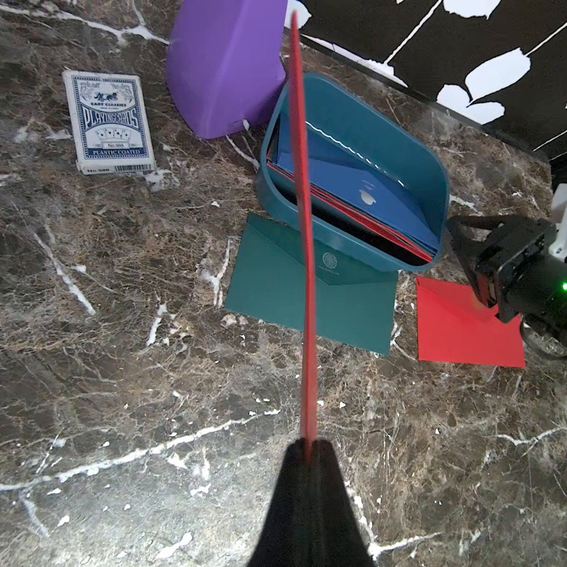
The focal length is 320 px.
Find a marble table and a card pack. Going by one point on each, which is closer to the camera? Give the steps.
Marble table: pixel (53, 344), depth ≈ 27.7 cm
Card pack: pixel (109, 123), depth ≈ 31.0 cm
Depths: 27.7 < 31.0
Answer: marble table
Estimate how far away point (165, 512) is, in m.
0.29
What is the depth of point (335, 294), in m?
0.40
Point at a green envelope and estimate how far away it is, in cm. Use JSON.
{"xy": [273, 289], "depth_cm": 36.8}
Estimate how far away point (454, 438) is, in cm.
43.3
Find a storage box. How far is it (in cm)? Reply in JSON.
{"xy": [391, 145], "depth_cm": 41.3}
